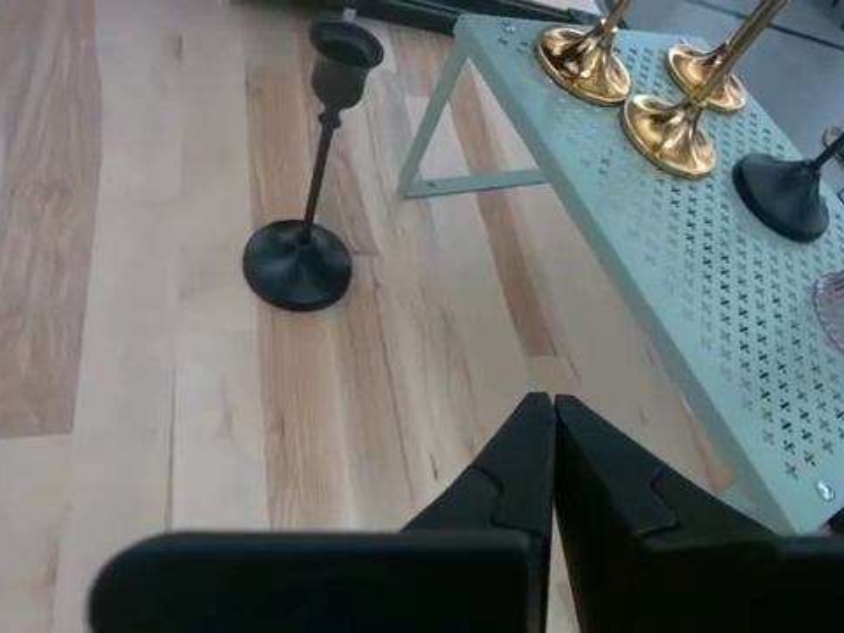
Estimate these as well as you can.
> Which vertical direction in the frame gets the matte black candle stick holder at pixel column 296, row 255 over to the tall gold holder at pixel column 581, row 62?
up
> In this photo, which way must the matte black candle stick holder at pixel column 296, row 255 travel vertically to reach the short gold holder at pixel column 663, row 130: up or down?
up
> Is 8 inches of forward travel too little to carry the fingertips to the point where they line up with the tall gold holder at pixel column 581, row 62?
yes
> Which way must the tall gold holder at pixel column 581, row 62 move, left or right in the image, to line up with the gripper?
left
> To avoid a collision with the short gold holder at pixel column 663, row 130, should the gripper sidestep left or right?
left
> Which direction, right or left, would a robot push the tall gold holder at pixel column 581, row 62 to get it to the matte black candle stick holder at pixel column 296, row 255?
left
